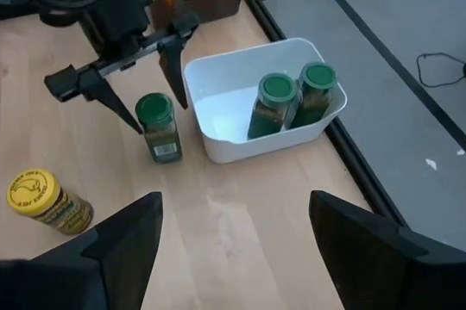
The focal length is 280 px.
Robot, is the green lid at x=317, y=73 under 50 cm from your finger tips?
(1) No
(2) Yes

2

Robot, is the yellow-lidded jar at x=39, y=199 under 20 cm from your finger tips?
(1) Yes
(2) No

2

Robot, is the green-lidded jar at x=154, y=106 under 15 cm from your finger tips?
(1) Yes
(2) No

2

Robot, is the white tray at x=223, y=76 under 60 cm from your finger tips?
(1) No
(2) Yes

2

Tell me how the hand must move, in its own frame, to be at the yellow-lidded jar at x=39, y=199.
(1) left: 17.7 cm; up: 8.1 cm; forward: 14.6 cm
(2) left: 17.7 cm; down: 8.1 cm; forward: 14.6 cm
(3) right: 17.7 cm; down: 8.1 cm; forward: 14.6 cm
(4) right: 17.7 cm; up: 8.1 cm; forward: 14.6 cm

2

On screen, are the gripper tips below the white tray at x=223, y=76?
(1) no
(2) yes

2

